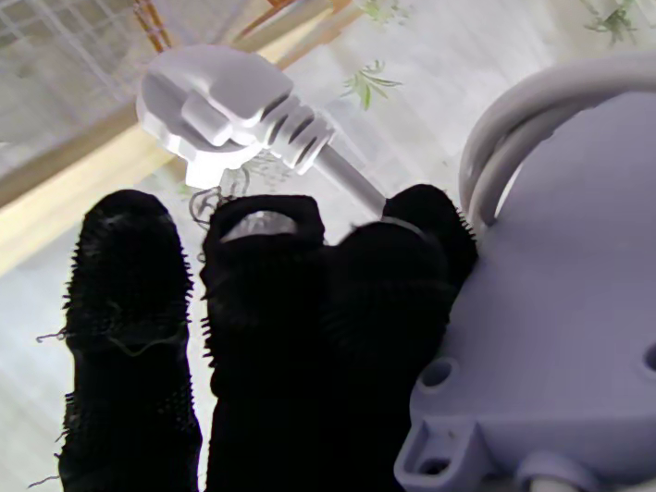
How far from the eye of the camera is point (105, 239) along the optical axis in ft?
0.332

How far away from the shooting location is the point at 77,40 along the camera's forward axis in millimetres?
598

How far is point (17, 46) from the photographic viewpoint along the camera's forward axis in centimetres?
58.3

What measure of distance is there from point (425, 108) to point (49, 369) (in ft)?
1.807

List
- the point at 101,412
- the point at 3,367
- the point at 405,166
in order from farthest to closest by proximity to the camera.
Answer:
1. the point at 405,166
2. the point at 3,367
3. the point at 101,412

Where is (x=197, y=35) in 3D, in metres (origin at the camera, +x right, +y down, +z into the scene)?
(-0.156, -0.258, 0.637)

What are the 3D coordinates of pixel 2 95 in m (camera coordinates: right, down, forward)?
(-0.339, -0.159, 0.575)

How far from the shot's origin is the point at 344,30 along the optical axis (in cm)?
68.5

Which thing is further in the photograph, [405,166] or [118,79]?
[405,166]

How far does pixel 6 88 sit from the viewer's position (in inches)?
22.71

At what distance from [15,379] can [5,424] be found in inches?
1.79

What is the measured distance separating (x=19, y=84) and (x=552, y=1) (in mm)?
763

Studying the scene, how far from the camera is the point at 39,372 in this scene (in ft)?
1.887

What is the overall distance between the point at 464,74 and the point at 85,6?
1.599 feet

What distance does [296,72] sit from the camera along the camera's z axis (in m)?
0.665

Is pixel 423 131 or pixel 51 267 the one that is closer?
pixel 51 267

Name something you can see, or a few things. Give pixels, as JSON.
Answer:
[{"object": "dangling plug", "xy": [224, 111]}]

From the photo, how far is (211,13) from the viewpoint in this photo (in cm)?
64.3
